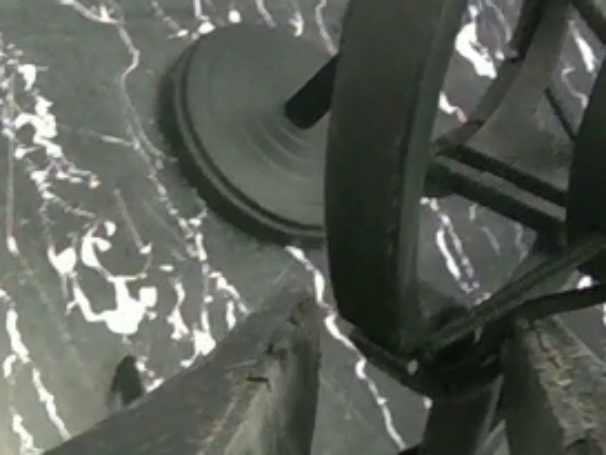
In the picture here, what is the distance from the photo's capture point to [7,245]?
358 mm

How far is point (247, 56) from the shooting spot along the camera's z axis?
44.3cm

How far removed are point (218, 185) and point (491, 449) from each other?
0.266 metres

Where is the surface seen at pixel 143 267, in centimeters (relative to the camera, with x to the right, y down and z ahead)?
(-6.1, 1.5, 38.5)

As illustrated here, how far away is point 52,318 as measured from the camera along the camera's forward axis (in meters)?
0.355

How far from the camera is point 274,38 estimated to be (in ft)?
1.513

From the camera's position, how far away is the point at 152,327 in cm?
37.5

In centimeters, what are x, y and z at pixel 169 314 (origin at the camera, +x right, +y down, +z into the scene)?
(-5.0, 3.3, 38.2)

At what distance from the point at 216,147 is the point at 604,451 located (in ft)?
1.115

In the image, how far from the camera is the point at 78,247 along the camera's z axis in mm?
373

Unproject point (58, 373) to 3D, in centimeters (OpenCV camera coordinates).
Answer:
(-8.3, 5.1, 34.8)

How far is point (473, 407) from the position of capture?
5.85 inches

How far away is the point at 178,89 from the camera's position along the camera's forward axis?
1.374 ft

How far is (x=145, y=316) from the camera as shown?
37.6 cm
